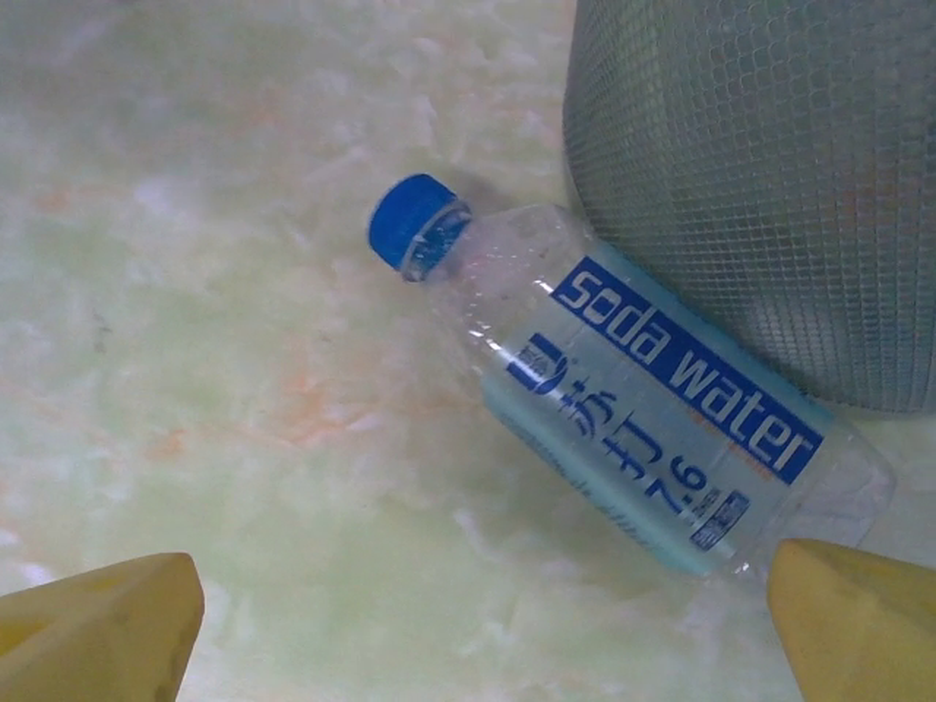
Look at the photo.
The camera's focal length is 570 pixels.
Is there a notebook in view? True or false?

False.

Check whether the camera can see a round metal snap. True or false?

False.

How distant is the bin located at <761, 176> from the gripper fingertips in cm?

9.8 cm.

